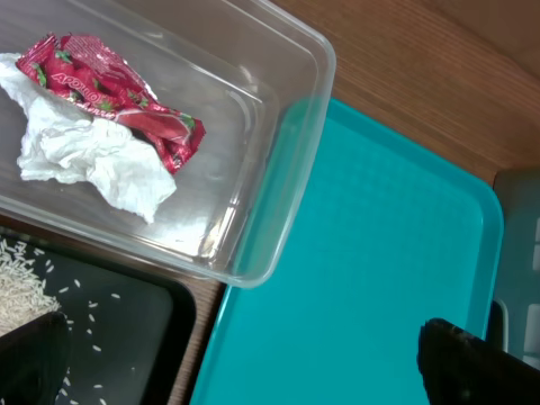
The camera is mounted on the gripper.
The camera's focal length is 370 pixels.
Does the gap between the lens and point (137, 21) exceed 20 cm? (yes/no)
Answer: Yes
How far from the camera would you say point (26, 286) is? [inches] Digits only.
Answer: 10.0
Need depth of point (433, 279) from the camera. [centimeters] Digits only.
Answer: 41.6
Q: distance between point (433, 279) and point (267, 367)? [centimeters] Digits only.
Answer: 21.4
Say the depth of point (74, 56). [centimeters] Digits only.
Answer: 24.8
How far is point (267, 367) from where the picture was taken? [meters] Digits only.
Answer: 0.325
